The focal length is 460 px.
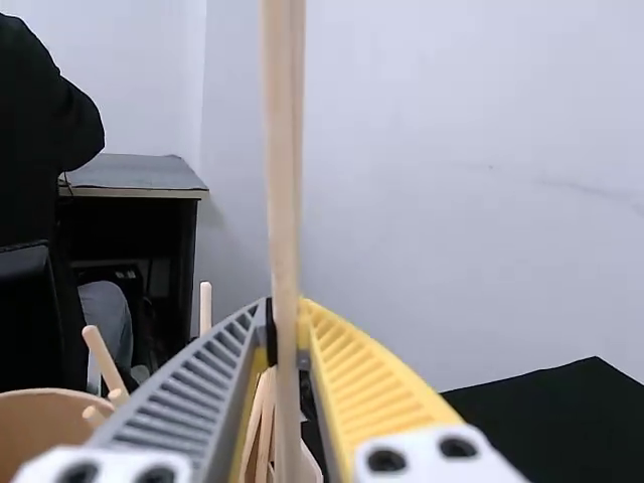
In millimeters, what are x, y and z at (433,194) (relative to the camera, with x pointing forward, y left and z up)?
(863, -230, 76)

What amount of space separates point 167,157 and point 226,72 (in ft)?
1.107

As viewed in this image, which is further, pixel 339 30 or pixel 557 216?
pixel 339 30

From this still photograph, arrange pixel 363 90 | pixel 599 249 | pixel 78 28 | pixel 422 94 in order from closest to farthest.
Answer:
pixel 599 249 → pixel 422 94 → pixel 363 90 → pixel 78 28

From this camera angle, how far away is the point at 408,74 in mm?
910

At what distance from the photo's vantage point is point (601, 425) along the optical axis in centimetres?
50.0

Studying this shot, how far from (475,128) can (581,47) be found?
19.1cm

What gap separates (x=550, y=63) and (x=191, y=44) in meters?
1.106

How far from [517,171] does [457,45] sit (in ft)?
0.861

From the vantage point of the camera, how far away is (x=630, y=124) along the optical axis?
0.599 metres

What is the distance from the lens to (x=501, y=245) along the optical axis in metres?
0.752

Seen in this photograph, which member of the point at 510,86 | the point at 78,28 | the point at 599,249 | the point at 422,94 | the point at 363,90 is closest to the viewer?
the point at 599,249

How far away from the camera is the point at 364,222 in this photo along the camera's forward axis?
1.012 meters

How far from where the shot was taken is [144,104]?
1.429 m

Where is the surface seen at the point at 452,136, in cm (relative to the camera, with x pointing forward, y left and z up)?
(82.8, -25.4, 17.8)

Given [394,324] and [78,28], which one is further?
[78,28]

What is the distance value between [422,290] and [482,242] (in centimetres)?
16.2

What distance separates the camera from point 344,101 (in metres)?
1.061

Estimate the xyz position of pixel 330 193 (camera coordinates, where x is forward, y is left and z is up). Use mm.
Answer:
(1107, -47, 101)

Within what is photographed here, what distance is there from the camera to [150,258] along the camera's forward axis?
1352mm

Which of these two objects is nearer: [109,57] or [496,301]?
[496,301]

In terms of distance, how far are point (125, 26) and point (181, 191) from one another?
0.535 meters

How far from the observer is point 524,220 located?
2.359 feet
